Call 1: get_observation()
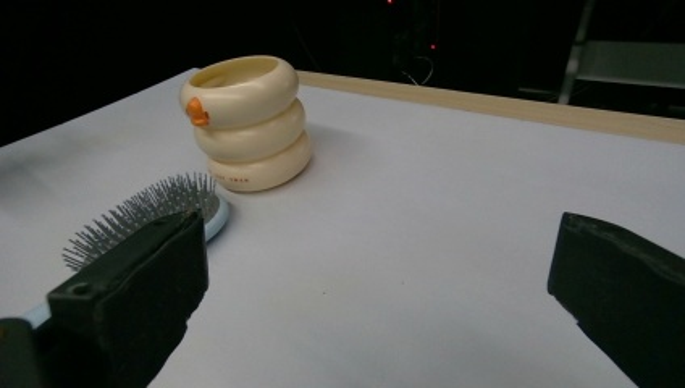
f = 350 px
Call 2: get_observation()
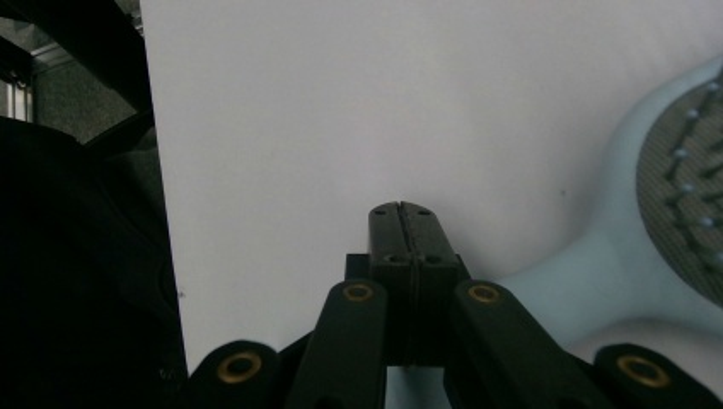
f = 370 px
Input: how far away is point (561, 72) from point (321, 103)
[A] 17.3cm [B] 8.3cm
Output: [B]
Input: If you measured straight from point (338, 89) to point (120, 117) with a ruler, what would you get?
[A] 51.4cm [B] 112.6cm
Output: [B]
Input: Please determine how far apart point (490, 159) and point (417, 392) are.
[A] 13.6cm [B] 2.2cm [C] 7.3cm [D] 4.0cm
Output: [C]
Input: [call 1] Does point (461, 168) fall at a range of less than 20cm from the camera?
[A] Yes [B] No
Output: [B]
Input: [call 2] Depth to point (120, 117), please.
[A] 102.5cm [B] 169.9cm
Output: [A]
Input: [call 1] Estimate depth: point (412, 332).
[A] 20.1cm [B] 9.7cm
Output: [A]
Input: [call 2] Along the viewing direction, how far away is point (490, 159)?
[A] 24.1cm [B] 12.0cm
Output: [B]
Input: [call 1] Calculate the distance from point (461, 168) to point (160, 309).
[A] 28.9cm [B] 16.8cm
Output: [A]
